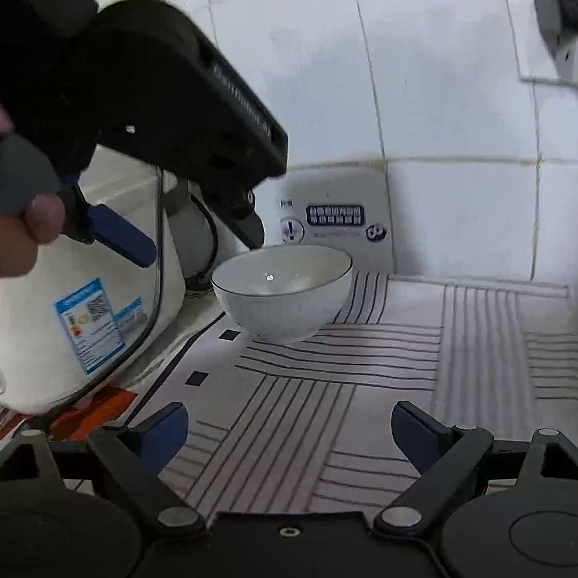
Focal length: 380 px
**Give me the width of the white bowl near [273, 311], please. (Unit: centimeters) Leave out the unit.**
11.0

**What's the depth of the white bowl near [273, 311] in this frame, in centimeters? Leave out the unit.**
29.5

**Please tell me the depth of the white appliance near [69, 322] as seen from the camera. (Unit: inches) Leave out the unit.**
10.5

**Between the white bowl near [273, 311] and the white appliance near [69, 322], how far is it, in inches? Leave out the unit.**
6.5

